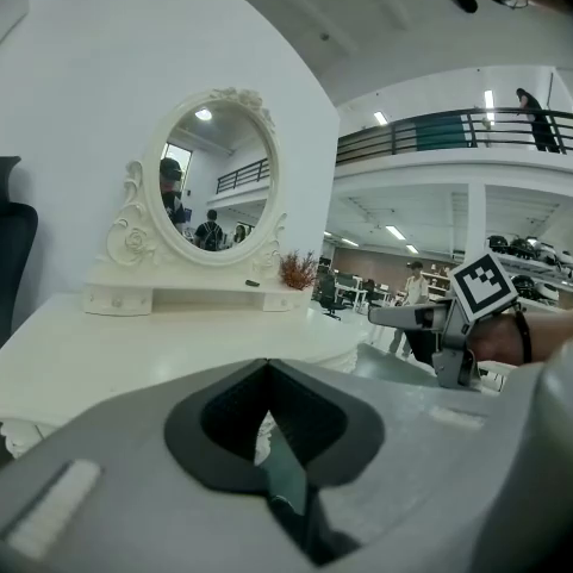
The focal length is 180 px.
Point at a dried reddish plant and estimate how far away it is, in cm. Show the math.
Pixel: (298, 271)
Edges: (280, 271), (316, 271)
Size in the image = 316 - 280 = 36 px
Actual size ≈ 17.3 cm
Depth = focal length × actual size / size in the image = 180 × 17.3 / 36 = 86.5 cm
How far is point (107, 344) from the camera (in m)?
0.259
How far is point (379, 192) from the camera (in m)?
2.607
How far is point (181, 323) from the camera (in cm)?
43.9
